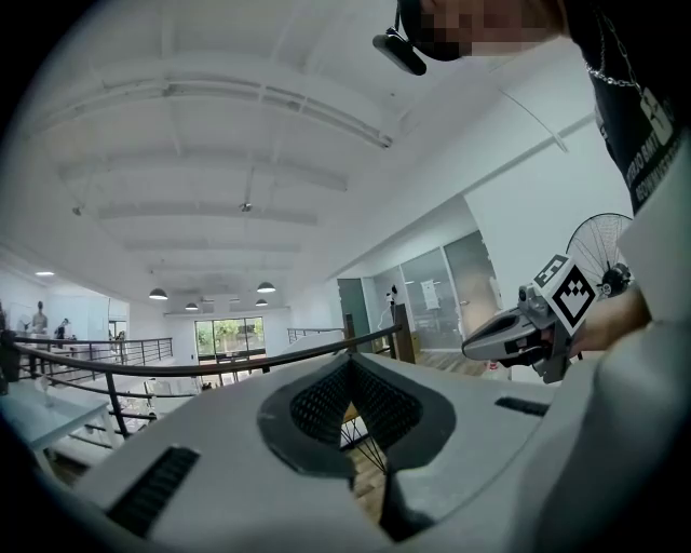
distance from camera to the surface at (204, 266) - 16 ft.
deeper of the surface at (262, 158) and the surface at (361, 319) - The surface at (361, 319).
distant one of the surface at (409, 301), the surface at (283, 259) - The surface at (283, 259).
